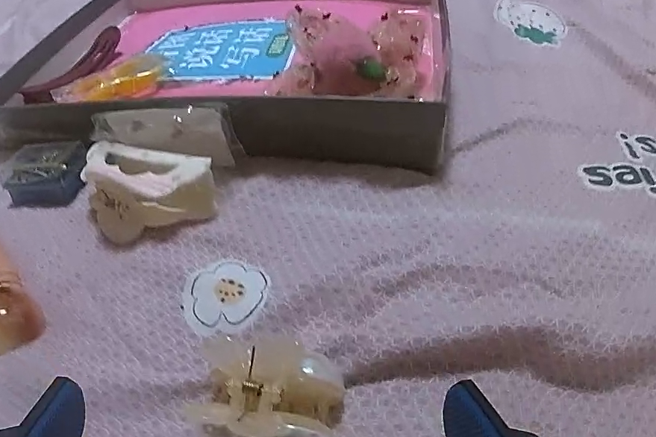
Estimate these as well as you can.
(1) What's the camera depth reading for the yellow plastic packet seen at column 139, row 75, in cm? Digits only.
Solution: 28.4
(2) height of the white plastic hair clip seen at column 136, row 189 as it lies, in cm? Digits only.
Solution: 2.3
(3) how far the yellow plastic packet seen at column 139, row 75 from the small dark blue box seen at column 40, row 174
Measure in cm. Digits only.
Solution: 10.3
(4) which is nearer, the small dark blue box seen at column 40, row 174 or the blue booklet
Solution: small dark blue box
